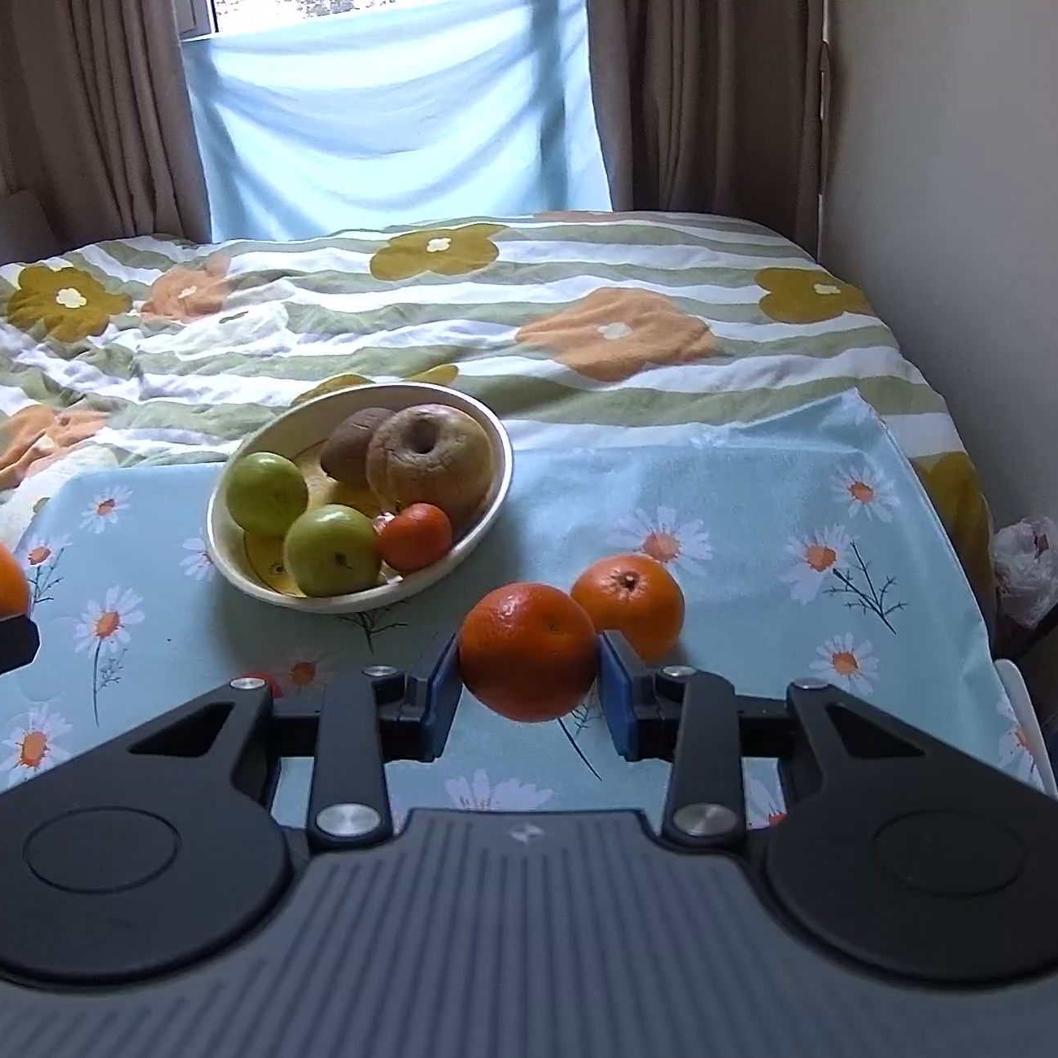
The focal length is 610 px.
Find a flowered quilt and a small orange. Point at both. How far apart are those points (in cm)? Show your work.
Flowered quilt: pixel (435, 326), depth ≈ 92.8 cm
Small orange: pixel (526, 649), depth ≈ 12.7 cm
Difference across the image ≈ 33.9 cm
Depth difference = 92.8 - 12.7 = 80.1 cm
Straight-line distance = √(difference across the image² + depth difference²) = √(33.9² + 80.1²) = 87.0 cm
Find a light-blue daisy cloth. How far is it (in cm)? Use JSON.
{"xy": [761, 505], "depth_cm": 37.1}
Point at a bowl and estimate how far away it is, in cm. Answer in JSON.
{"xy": [236, 562], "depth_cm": 33.9}
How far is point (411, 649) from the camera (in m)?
0.32
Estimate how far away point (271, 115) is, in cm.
130.9
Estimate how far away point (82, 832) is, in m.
0.04
